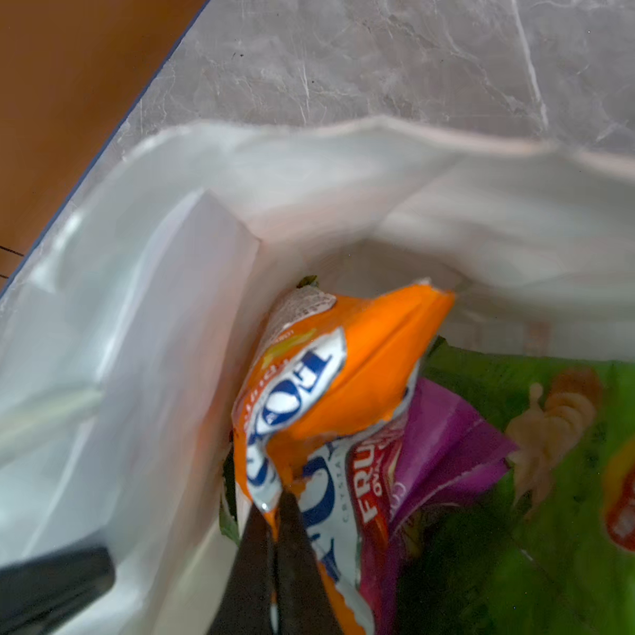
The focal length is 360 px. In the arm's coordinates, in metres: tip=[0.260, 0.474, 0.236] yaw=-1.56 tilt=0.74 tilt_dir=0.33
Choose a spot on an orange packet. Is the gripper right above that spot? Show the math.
Orange packet: at (355, 373)
Where the gripper would land: (343, 432)
Error right in the image ≈ 0.025 m
Error up in the image ≈ 0.032 m
Image right, in the arm's axes = (cos(yaw), sin(yaw)) = (cos(-1.56), sin(-1.56)) = (0.011, -1.000)
Image up, in the arm's axes = (-sin(yaw), cos(yaw)) = (1.000, 0.011)
Move = error right × image right + error up × image up = 0.025 × (0.011, -1.000) + 0.032 × (1.000, 0.011) = (0.032, -0.025) m
Target = tip + move = (0.260, 0.474) + (0.032, -0.025) = (0.292, 0.449) m
Distance to move = √(0.032² + (-0.025)²) = 0.041 m
Lined up (within 0.02 m)? 0.041 ≥ 0.02, so no
